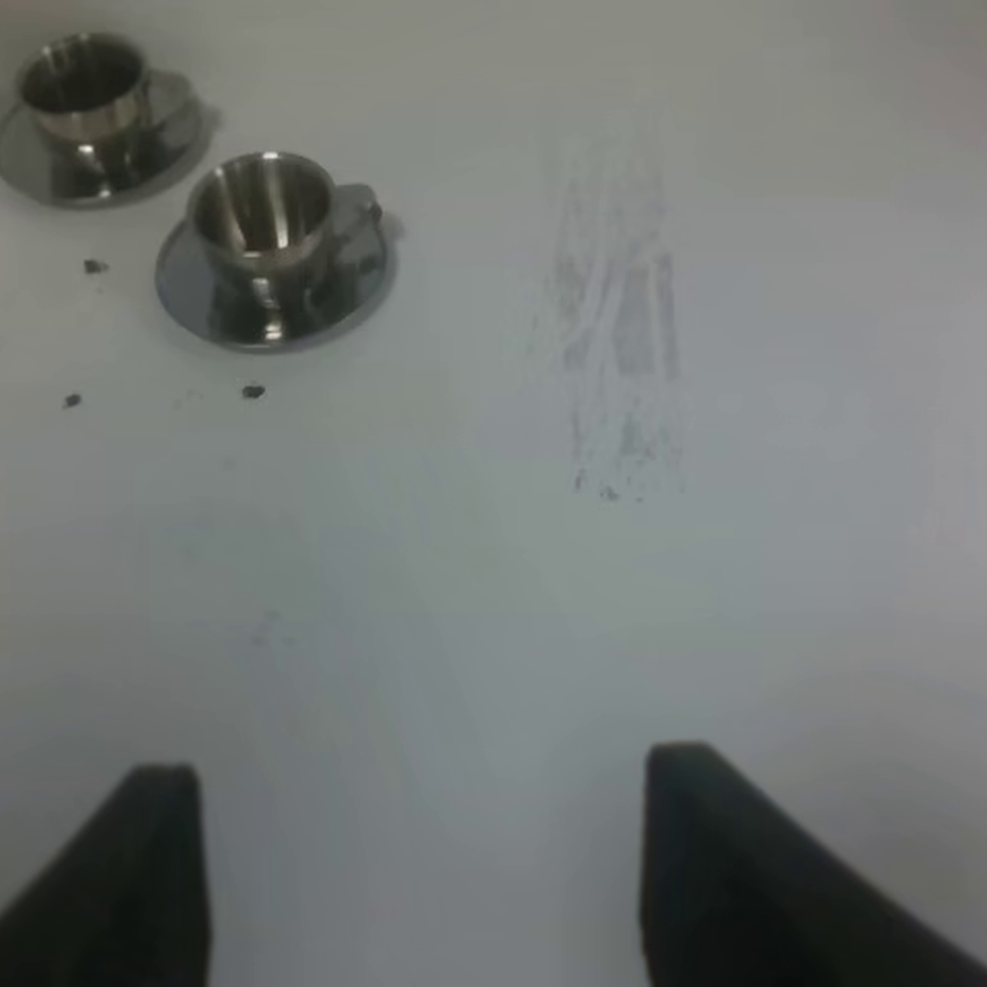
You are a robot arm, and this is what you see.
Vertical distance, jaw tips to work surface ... 22.6 centimetres.
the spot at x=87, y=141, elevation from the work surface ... 2.5 centimetres.
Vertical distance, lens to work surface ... 34.0 centimetres.
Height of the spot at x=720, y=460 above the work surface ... 0.0 centimetres.
